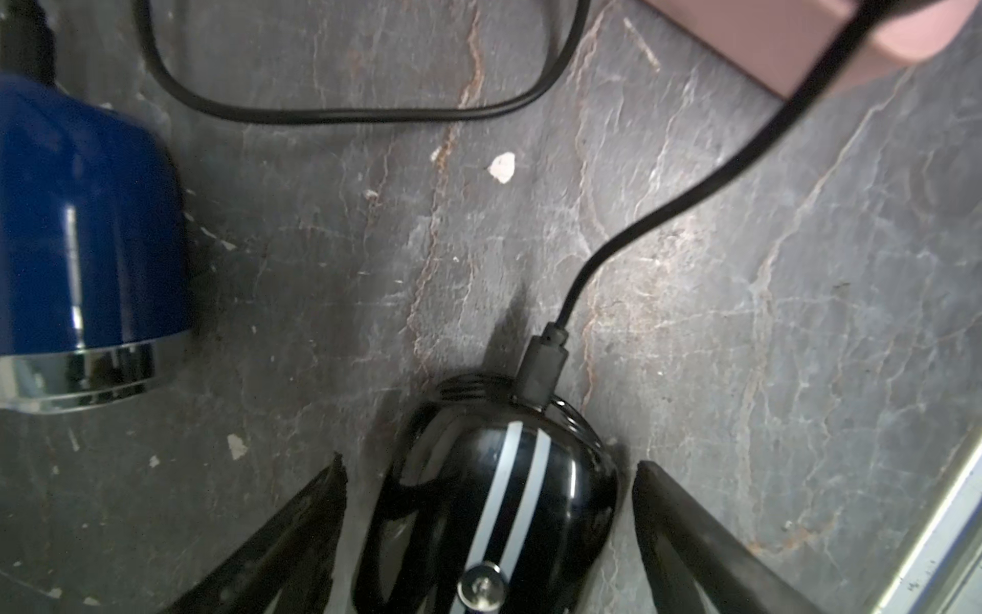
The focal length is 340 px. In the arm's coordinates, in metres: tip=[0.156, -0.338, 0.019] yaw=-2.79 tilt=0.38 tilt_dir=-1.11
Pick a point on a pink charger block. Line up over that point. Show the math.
Pink charger block: at (772, 37)
Where the gripper would land: (489, 487)
Error right in the picture ≈ 0.062 m
Error up in the picture ≈ 0.104 m
Picture right, in the arm's axes = (cos(yaw), sin(yaw)) = (cos(-2.79), sin(-2.79)) = (-0.939, -0.344)
Picture up, in the arm's axes = (-sin(yaw), cos(yaw)) = (0.344, -0.939)
Move = error right · picture right + error up · picture up = 0.062 · (-0.939, -0.344) + 0.104 · (0.344, -0.939) = (-0.022, -0.119) m
Goal = tip + move = (0.156, -0.338) + (-0.022, -0.119) = (0.134, -0.457) m
Distance to move = √((-0.022)² + (-0.119)²) = 0.121 m
Lined up to begin with (within 0.02 m)? 0.121 ≥ 0.02, so no
